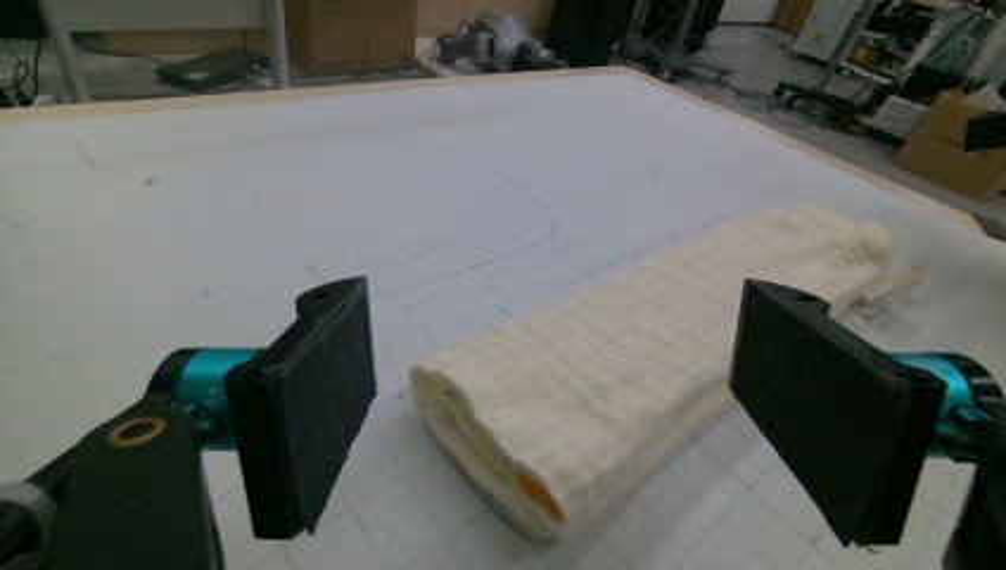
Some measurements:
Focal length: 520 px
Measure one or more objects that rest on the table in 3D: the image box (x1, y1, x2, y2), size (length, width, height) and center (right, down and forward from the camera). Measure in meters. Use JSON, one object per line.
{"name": "cream folded cloth", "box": [410, 207, 897, 539], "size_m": [0.275, 0.069, 0.030], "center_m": [0.095, 0.014, 0.236]}

